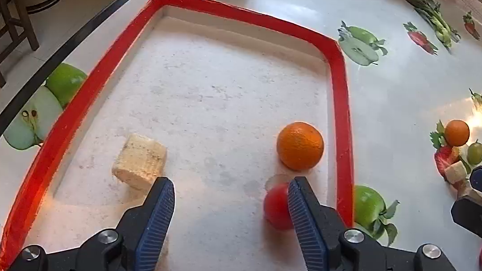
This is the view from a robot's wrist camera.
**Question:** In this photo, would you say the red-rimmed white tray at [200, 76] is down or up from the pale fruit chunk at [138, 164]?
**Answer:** Up

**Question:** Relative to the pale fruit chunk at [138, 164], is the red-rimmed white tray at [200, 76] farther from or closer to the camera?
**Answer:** Farther

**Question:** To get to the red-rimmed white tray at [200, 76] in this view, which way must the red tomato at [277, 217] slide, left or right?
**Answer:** Left

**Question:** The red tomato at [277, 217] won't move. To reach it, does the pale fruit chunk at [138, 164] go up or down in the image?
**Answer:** Down

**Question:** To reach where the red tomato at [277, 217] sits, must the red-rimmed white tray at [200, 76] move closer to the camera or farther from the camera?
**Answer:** Closer

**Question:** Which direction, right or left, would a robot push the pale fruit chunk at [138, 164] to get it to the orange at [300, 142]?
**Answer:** Right

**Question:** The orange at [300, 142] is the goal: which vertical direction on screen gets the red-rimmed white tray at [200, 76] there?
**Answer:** Down

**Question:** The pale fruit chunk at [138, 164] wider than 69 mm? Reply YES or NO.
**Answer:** NO

